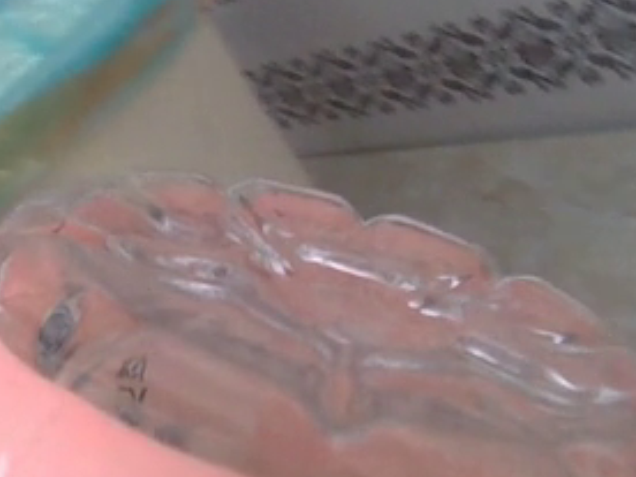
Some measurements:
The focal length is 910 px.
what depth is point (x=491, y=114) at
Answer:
Approximately 70.9 cm.
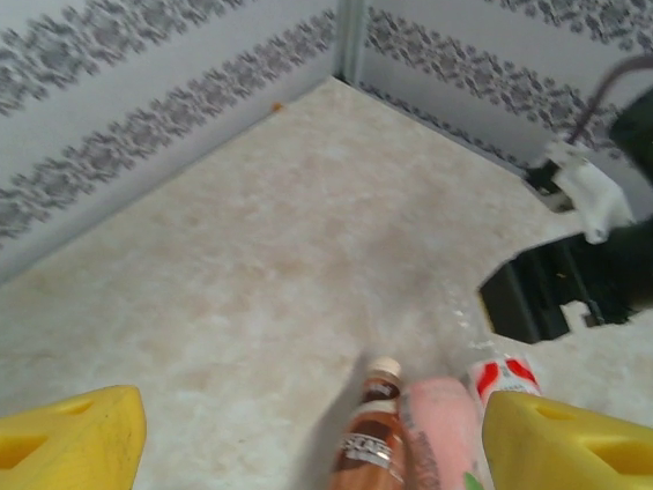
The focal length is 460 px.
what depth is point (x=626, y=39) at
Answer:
Approximately 53.2 cm.
